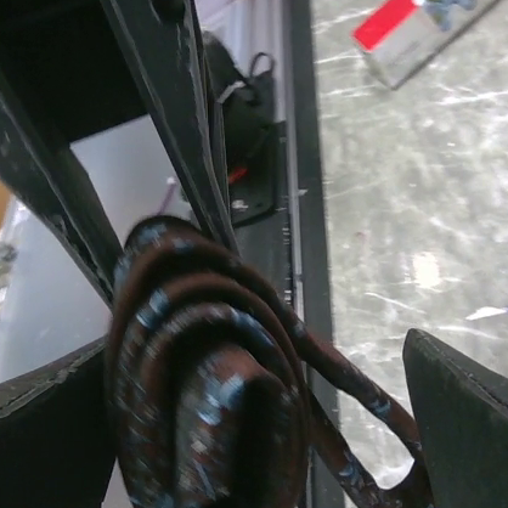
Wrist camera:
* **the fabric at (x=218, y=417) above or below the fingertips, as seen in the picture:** Below.
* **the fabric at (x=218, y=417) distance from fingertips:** 2 inches.
